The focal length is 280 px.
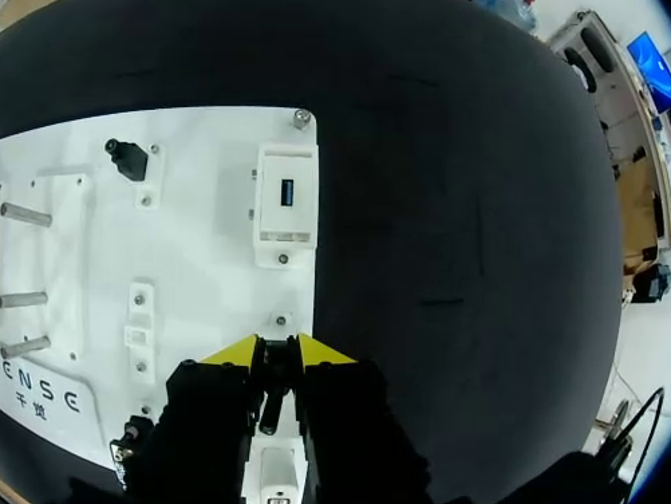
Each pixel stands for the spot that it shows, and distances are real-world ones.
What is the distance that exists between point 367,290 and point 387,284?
13 mm

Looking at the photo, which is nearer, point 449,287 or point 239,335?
point 239,335

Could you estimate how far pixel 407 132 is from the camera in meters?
0.171

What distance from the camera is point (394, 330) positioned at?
161 mm

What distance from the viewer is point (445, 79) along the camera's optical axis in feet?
0.595

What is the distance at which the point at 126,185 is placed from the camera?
124mm

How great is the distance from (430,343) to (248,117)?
17.4cm

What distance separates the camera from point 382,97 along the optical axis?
0.168m

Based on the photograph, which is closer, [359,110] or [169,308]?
[169,308]

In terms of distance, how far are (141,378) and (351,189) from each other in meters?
0.163

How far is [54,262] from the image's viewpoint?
0.351ft

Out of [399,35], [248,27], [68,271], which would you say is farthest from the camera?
[399,35]

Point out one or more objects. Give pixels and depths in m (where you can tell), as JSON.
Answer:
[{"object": "thin dark plug", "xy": [268, 392]}, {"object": "blue port", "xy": [285, 191], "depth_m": 0.122}]

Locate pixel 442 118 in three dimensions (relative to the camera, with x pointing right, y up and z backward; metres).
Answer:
(0.081, 0.093, -0.179)

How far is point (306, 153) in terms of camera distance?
0.124 metres

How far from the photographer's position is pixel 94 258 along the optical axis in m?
0.118

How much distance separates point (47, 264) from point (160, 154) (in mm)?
104

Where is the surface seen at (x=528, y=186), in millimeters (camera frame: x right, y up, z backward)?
(168, 51, -198)
